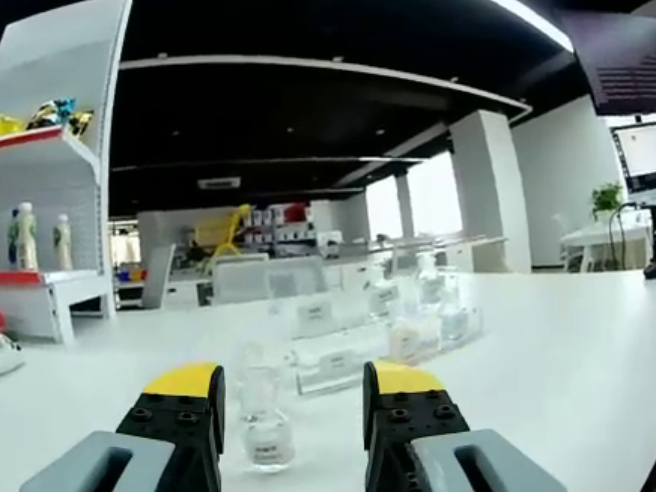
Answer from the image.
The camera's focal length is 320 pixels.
Compare the depth of the point at [77, 315] and the point at [348, 173]. Which is farther?
point at [348, 173]
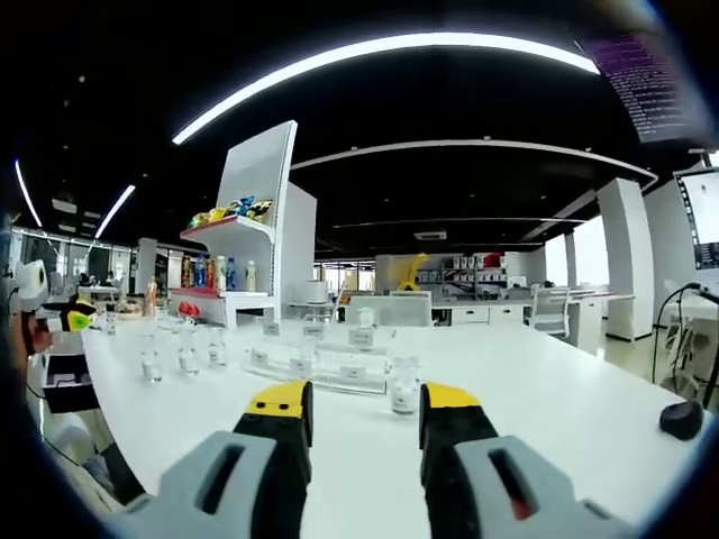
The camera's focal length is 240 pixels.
Compare the depth of the point at [524, 410] and the point at [487, 377]. Which is farther?
point at [487, 377]
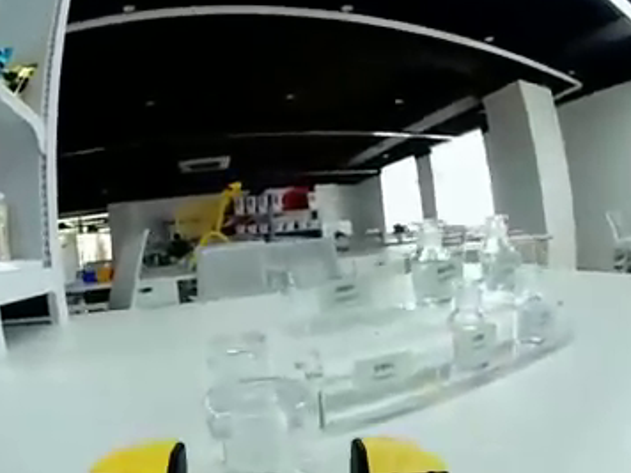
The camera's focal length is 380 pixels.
Compare the depth of the rack @ [385, 392] and the point at [436, 112]. Which is farther?
point at [436, 112]
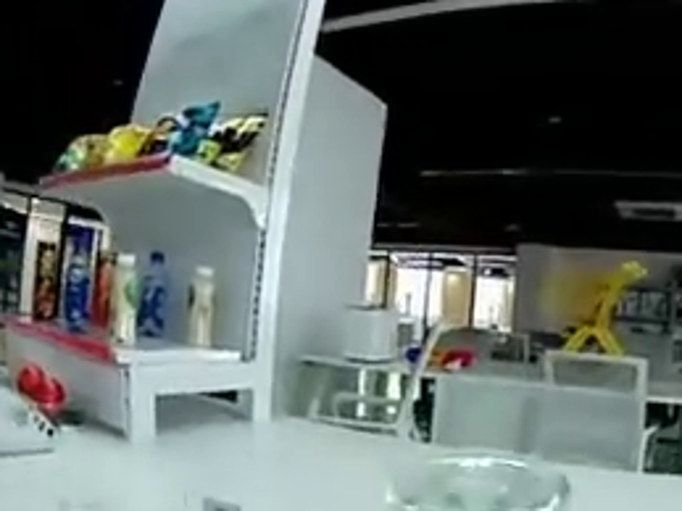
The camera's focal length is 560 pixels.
Compare the depth of the point at [564, 380] and the point at [296, 457]. Which is farther?
point at [564, 380]
